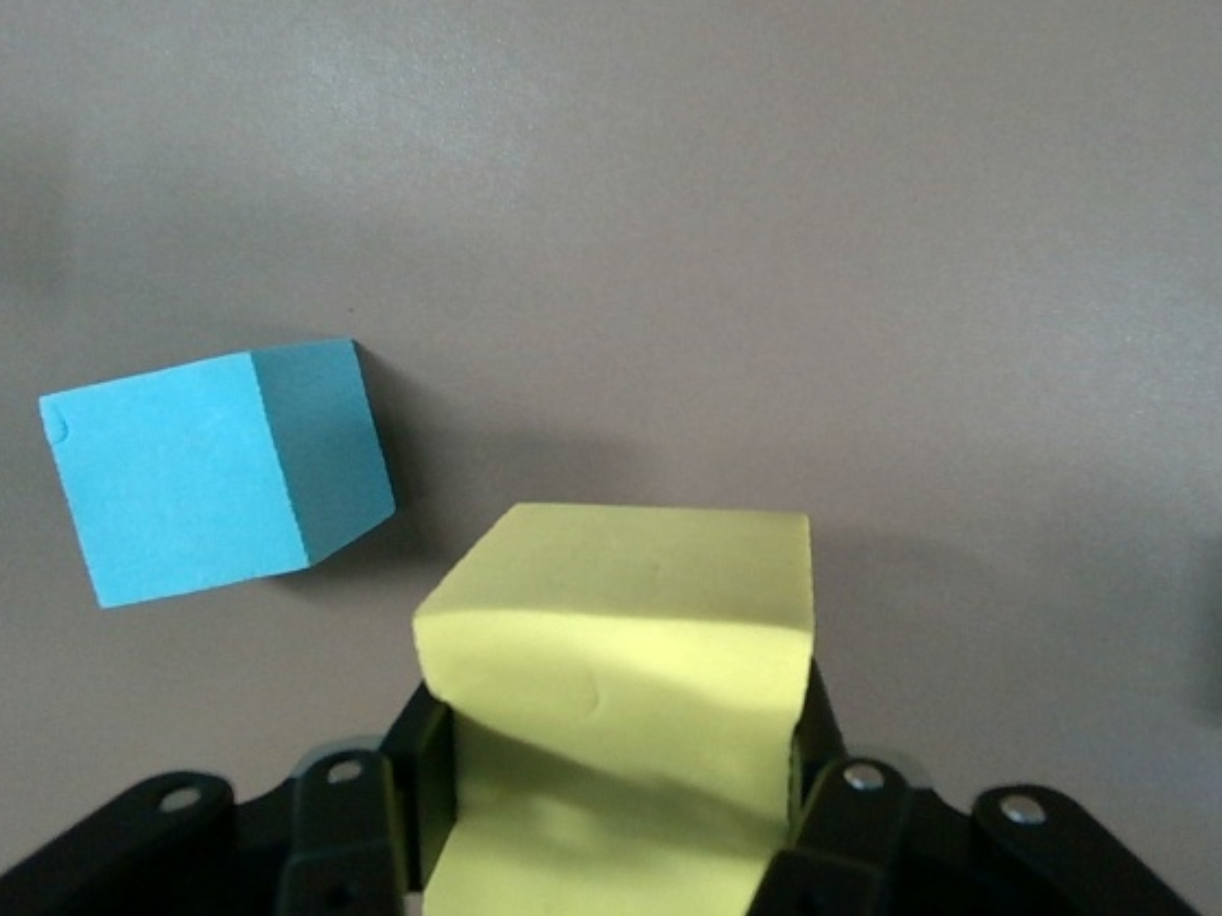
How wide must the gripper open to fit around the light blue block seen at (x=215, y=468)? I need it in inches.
2.3 in.

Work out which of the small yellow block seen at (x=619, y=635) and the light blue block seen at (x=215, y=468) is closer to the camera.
The small yellow block.

